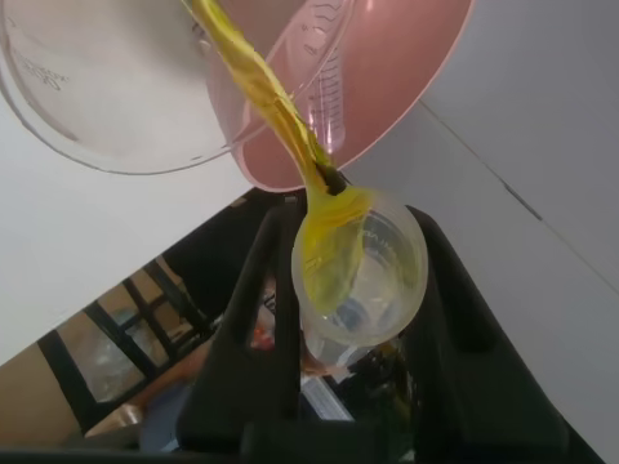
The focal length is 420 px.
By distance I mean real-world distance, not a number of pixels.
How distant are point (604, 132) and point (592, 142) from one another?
0.042ft

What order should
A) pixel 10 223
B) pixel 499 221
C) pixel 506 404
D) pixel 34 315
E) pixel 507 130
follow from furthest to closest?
pixel 499 221 → pixel 507 130 → pixel 34 315 → pixel 10 223 → pixel 506 404

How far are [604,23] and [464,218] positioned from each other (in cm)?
27.1

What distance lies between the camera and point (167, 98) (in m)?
0.235

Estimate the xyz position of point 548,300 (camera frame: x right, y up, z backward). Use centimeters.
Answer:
(24.8, -7.2, -42.9)

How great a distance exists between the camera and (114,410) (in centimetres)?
79.4

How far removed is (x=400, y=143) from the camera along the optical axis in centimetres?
50.5

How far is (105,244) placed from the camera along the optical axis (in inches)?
12.02

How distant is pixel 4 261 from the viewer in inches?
9.89

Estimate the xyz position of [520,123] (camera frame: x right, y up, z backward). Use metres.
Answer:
(0.165, 0.085, -0.326)

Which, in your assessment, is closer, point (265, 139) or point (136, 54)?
point (136, 54)

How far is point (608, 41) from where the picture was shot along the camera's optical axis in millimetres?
233

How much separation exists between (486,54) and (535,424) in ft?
1.022

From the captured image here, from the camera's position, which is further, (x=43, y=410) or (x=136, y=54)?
(x=43, y=410)

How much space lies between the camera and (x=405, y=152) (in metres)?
0.510

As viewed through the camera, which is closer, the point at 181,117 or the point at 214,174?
the point at 181,117

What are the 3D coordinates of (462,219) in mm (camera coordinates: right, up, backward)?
(179, 14, -488)

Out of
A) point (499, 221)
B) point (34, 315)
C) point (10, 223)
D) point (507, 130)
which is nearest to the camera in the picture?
point (10, 223)

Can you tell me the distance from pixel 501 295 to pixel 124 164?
1.435ft

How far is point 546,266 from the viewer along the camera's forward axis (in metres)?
0.404

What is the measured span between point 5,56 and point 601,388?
546 mm

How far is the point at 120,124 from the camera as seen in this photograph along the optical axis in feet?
0.745

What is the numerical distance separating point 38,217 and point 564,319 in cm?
46.5
